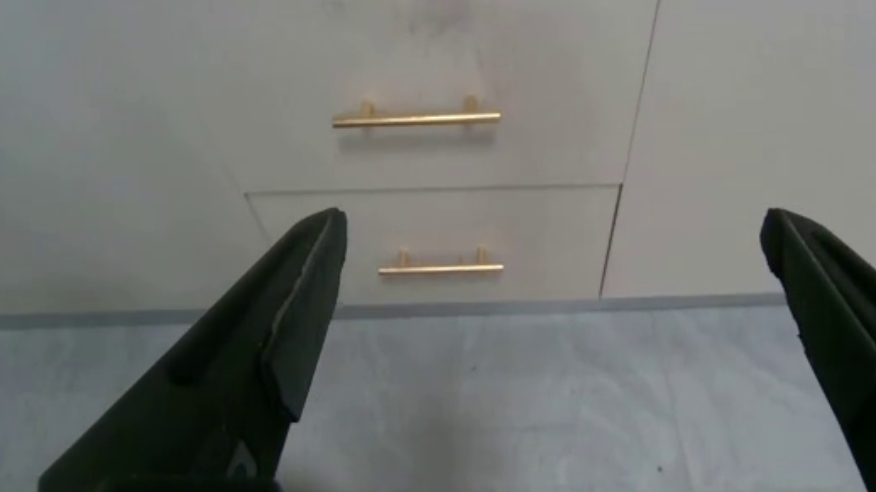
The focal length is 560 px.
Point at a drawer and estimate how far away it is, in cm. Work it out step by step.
Pixel: (300, 49)
Edge pixels: (177, 88), (642, 79)
Apparent span = sqrt((642 - 177)^2 + (88 - 79)^2) = 465 px
True span: about 39.9 cm
Depth = focal length * true span / apparent span = 560 * 39.9 / 465 = 48.1 cm
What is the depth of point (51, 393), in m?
0.758
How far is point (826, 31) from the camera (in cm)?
45.7
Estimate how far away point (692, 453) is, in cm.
73.0
